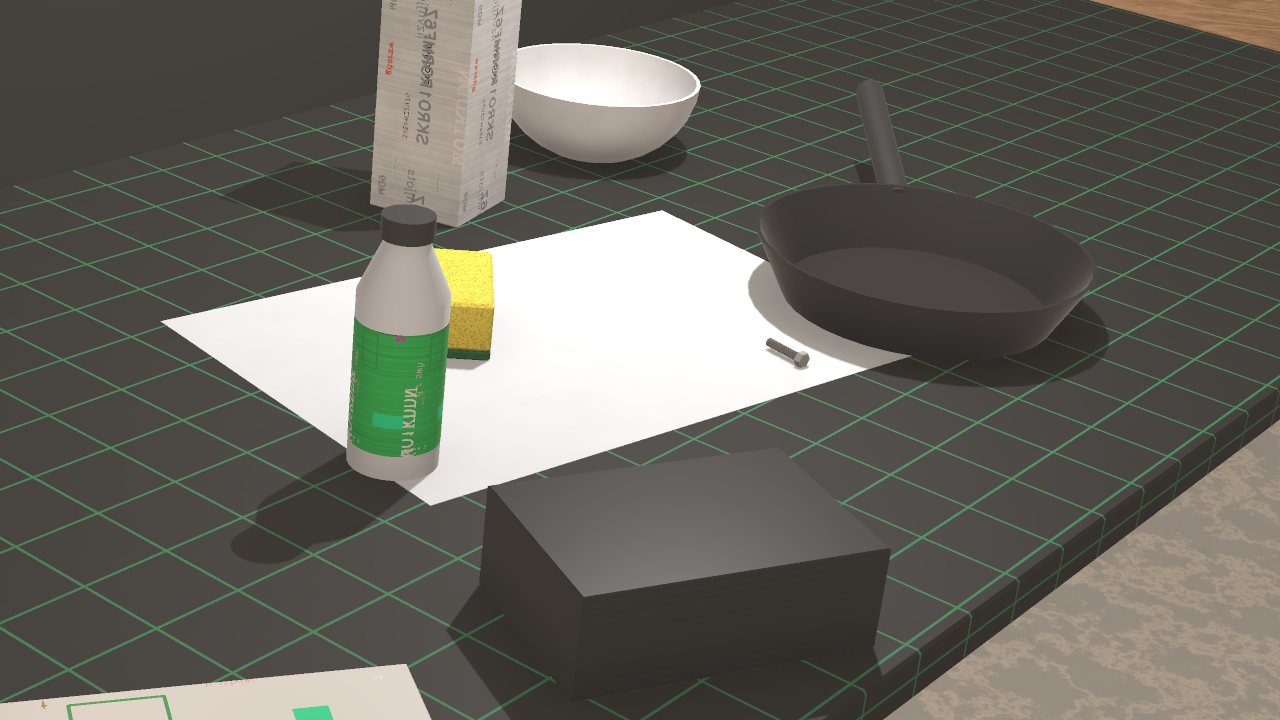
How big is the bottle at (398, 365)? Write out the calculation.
Actual size ≈ 15.5 cm
Edges: (390, 480), (410, 205)
Size in pixels = √((410 - 390)² + (480 - 205)²) = 276 px
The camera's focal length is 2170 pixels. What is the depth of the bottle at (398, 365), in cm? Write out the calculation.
Distance from the camera = focal length × actual size / size in pixels = 2170 × 15.5 / 276 = 121.9 cm
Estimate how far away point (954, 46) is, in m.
2.17
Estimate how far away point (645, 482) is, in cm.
111.8
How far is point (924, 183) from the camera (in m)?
1.78
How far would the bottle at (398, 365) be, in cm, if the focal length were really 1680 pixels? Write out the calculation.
Distance from the camera = focal length × actual size / size in pixels = 1680 × 15.5 / 276 = 94.3 cm
